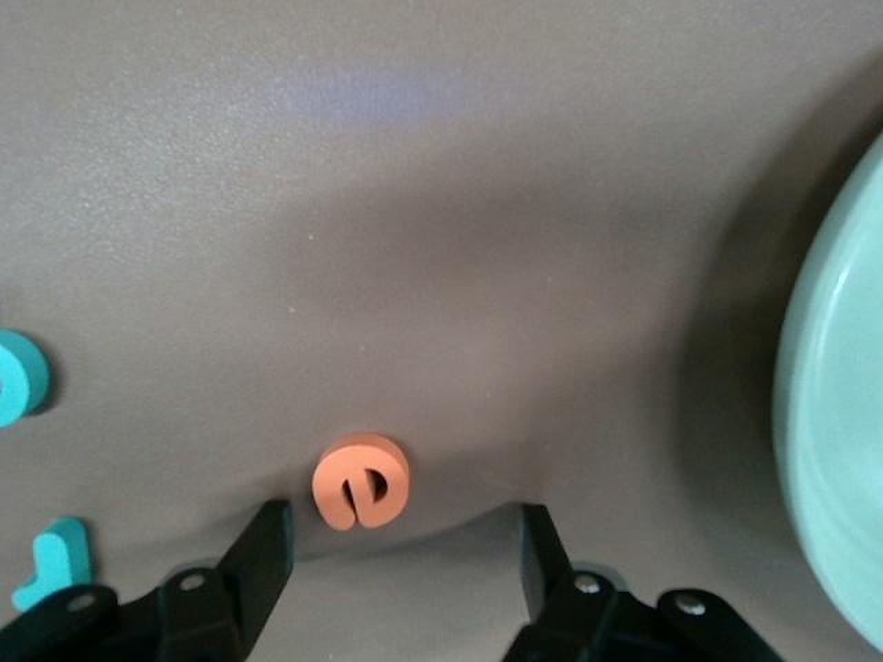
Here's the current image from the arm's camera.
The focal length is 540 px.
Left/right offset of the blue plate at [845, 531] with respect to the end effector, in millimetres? right 118
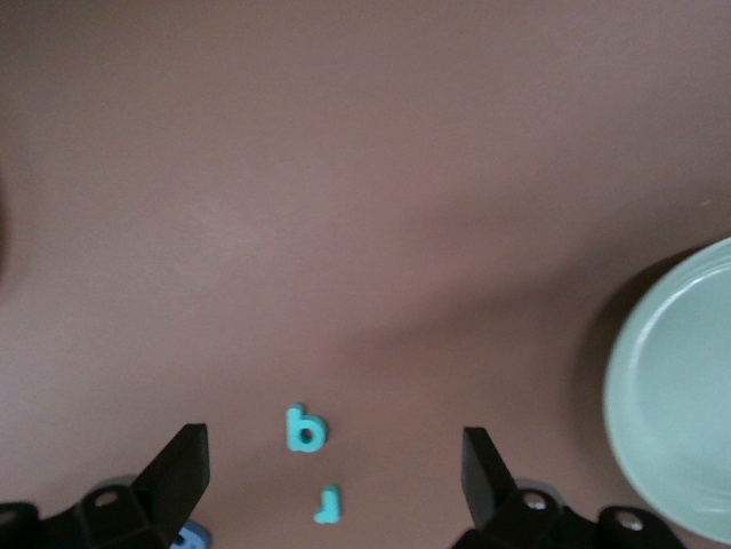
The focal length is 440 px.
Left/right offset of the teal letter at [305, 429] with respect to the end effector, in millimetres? left 32
